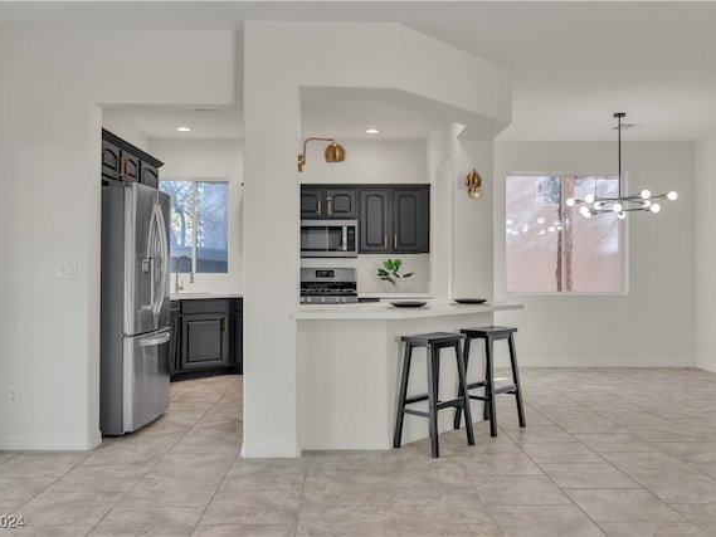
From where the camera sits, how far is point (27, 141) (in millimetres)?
4322

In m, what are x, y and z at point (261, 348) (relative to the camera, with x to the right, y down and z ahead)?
(-0.58, 0.48, 4.14)

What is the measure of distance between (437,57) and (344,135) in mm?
3158

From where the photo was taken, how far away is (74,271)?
14.1 ft

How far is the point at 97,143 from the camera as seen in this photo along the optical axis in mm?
4472

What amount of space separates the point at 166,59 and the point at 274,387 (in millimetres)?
2184

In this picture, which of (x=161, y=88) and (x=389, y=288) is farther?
(x=389, y=288)

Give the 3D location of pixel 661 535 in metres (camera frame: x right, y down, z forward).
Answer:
(1.27, 1.12, 2.89)

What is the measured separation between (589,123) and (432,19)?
3488 mm

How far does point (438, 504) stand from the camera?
326cm

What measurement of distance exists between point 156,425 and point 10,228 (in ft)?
5.54

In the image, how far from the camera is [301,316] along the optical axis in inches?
160

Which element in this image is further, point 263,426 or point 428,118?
point 428,118

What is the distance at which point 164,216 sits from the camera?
16.9 ft

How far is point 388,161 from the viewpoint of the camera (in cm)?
799

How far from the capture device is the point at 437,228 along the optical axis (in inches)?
298

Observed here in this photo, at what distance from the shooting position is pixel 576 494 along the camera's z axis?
3.43 m

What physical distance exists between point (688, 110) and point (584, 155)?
5.43 feet

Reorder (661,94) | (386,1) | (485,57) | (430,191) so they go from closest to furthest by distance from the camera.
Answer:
(386,1) < (485,57) < (661,94) < (430,191)

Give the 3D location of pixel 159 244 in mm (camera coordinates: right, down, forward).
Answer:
(-1433, -172, 4980)

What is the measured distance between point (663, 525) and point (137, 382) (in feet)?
10.8

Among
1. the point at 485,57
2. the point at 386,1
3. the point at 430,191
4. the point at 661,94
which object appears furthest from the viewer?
the point at 430,191

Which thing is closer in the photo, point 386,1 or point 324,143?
point 386,1
